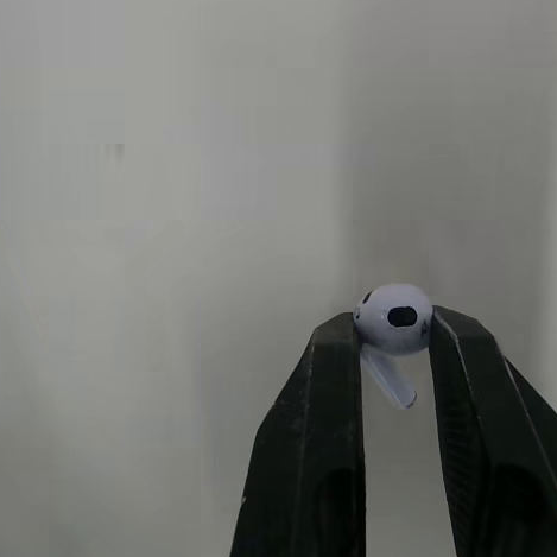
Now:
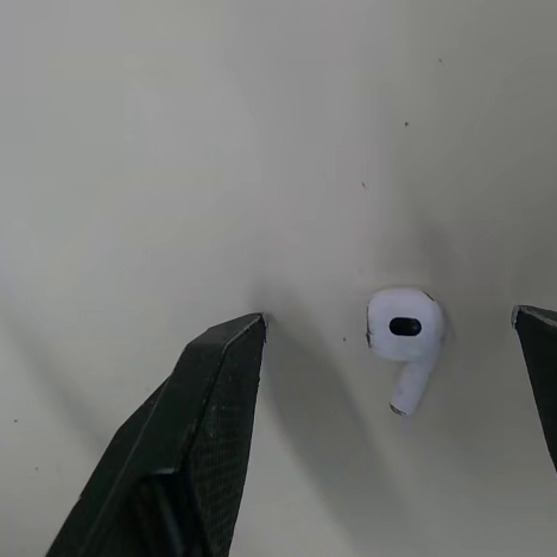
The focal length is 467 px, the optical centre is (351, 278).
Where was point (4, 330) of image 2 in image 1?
[115, 357]
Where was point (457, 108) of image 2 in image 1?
[538, 307]
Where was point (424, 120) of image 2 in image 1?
[514, 308]
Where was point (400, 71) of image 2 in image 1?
[511, 272]
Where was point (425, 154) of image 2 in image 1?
[506, 330]
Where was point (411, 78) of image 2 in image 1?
[516, 279]
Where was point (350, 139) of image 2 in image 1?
[461, 305]
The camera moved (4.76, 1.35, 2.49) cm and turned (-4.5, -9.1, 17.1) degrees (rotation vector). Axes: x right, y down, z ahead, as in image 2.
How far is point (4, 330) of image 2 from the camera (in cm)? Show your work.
In image 1: (115, 357)
Lens distortion: small
With the camera's turn undone = (115, 357) rotated by (4.5, 9.1, -17.1) degrees = (229, 367)
Shift in x = 229 - 4 = 225 px
Pixels from centre = 229 - 351 = -122 px
Depth = (focal length * move right - pixels from centre * move ahead) / shift = (467 * 4.76 - (-122) * 2.49) / 225 = (2222.92 - (-303.78)) / 225 = 2526.7 / 225 = 11.2 cm
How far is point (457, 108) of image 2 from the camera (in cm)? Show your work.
In image 1: (538, 307)
Lens distortion: small
With the camera's turn undone = (538, 307) rotated by (4.5, 9.1, -17.1) degrees = (625, 199)
Shift in x = 625 - 457 = 168 px
Pixels from centre = 625 - 351 = 274 px
Depth = (focal length * move right - pixels from centre * move ahead) / shift = (467 * 4.76 - 274 * 2.49) / 168 = (2222.92 - 682.26) / 168 = 1540.66 / 168 = 9.2 cm
